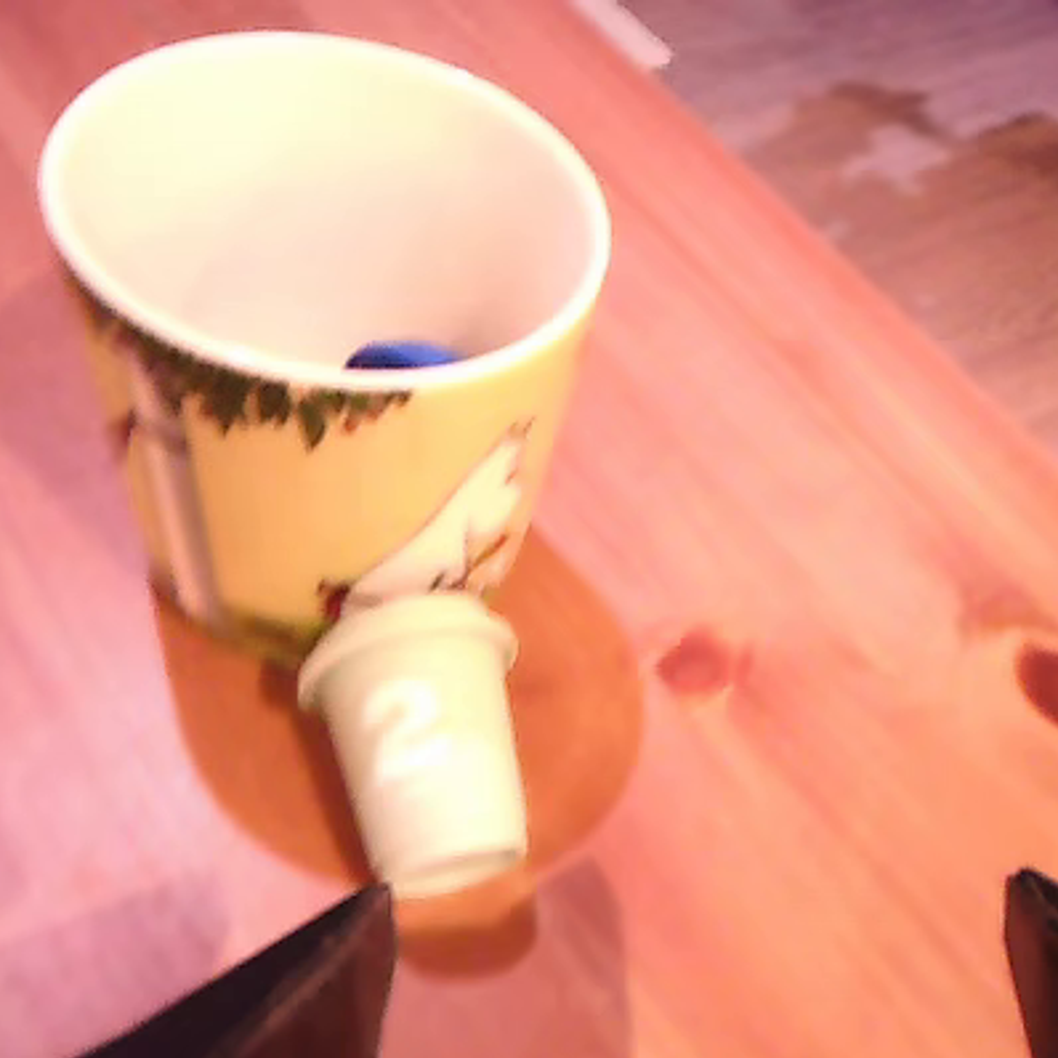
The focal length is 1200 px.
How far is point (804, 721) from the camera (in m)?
0.24
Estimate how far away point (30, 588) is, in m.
0.22
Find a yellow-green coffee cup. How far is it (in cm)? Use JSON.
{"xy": [269, 200], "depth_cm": 21.3}
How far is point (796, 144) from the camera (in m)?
1.71
